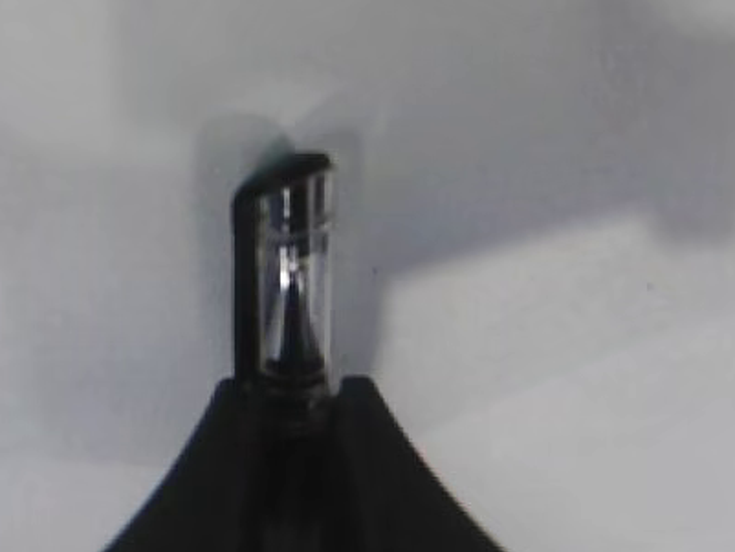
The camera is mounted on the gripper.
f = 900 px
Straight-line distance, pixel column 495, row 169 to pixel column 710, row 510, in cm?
6.4 cm
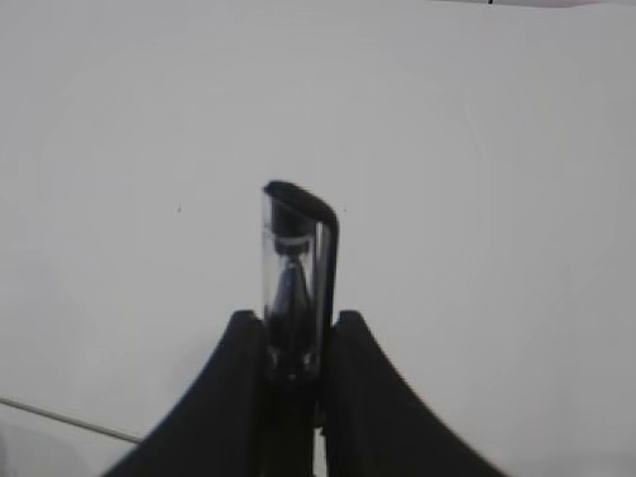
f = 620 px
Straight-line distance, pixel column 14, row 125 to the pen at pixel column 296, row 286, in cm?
50.4 cm
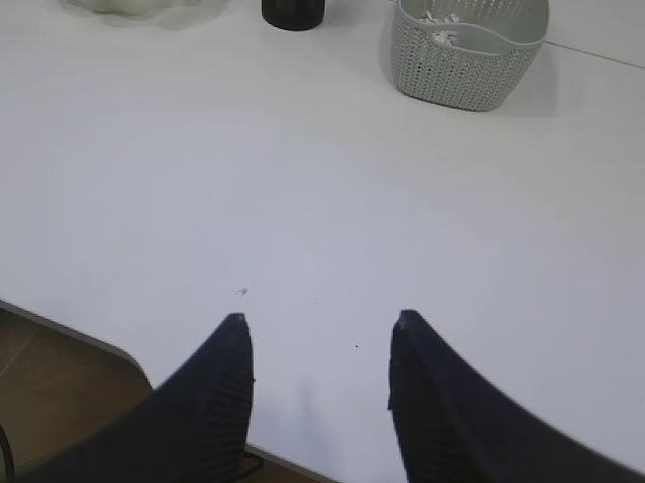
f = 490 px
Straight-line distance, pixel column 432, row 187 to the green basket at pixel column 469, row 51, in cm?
13.7 cm
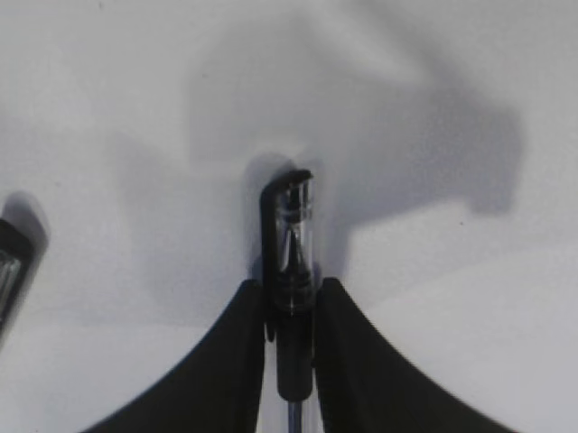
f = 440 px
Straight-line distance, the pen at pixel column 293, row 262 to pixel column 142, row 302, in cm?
4.5 cm
